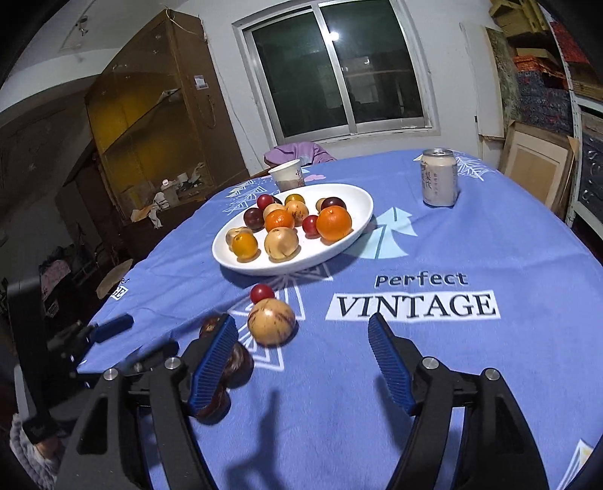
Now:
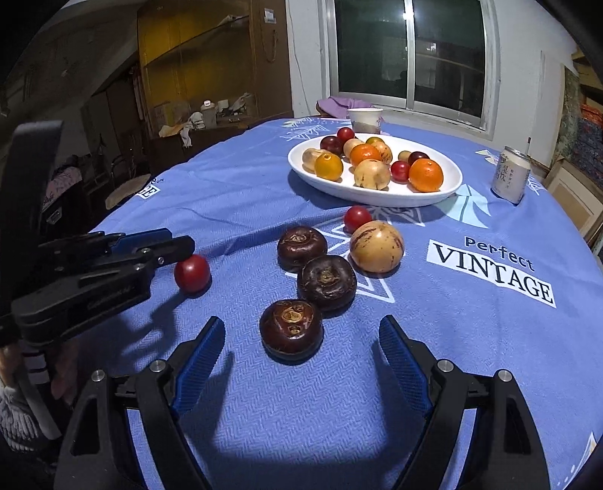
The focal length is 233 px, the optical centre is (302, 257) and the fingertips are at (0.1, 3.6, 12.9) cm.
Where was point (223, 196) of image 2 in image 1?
[170, 291]
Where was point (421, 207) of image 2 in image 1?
[329, 260]
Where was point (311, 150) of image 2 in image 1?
[231, 231]
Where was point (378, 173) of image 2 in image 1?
[281, 242]
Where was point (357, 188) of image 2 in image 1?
[266, 262]
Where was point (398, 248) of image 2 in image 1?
[281, 322]
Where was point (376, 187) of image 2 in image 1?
[284, 254]
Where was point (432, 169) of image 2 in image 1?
[336, 217]
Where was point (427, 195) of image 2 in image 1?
[333, 245]
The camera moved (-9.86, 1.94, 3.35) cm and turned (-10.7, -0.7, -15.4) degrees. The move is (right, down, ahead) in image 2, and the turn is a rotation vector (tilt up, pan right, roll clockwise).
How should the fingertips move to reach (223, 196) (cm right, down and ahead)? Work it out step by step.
In image 1: (170, 291)
Lens distortion: too large to triangulate
Estimated depth ~ 29.8 cm
Right of the camera ~ -10.9 cm
Down from the camera ~ -8.4 cm
Offset = (right, down, depth) - fingertips = (-10.9, -8.4, 29.8) - (0.1, 3.6, 12.9) = (-11.0, -12.0, 16.9) cm
Between the fingers? no
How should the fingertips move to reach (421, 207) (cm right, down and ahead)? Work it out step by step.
In image 1: (329, 260)
Lens distortion: too large to triangulate
Estimated depth ~ 24.0 cm
Right of the camera ~ 13.8 cm
Down from the camera ~ -5.7 cm
Offset = (right, down, depth) - fingertips = (13.8, -5.7, 24.0) - (0.1, 3.6, 12.9) = (13.7, -9.3, 11.1) cm
Between the fingers? no
